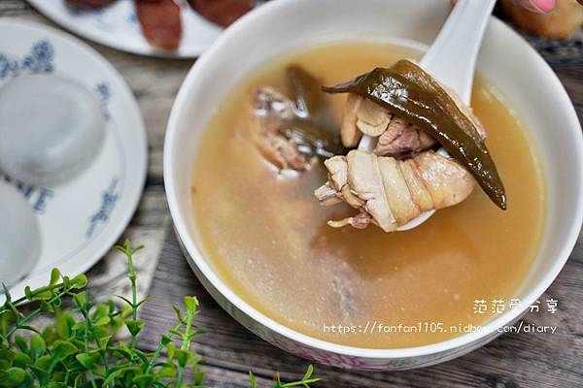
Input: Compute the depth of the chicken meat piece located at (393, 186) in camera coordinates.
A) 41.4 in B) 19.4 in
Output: B)
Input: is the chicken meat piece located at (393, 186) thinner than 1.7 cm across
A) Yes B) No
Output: B)
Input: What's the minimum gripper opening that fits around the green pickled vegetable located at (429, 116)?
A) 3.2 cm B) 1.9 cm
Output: B)
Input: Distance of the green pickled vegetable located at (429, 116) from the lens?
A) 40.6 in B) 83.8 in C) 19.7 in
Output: C)
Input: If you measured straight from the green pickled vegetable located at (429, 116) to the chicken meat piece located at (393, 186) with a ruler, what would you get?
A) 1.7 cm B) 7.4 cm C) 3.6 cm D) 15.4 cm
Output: C)
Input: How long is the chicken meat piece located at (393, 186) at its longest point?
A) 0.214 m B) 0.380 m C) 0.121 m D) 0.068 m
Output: D)
